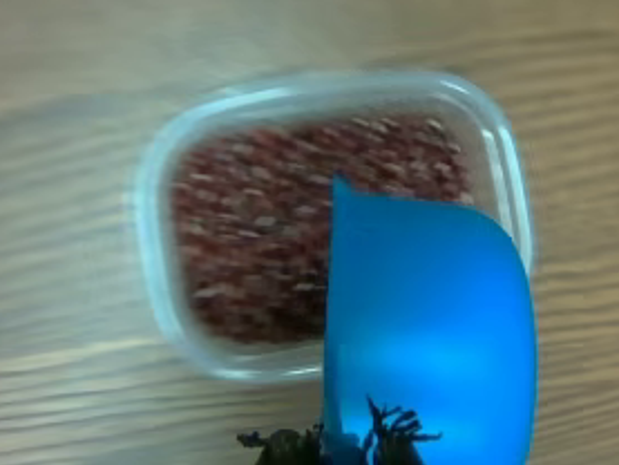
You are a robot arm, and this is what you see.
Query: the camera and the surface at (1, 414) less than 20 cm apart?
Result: No
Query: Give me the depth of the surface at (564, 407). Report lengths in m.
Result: Close to 0.377 m.
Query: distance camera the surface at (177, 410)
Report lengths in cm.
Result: It's roughly 35.5 cm from the lens.
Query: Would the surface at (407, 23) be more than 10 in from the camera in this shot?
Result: Yes
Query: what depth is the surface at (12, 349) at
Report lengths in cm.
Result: 34.7 cm or so.
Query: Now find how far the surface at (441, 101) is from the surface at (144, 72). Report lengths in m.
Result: About 0.147 m, straight-line.
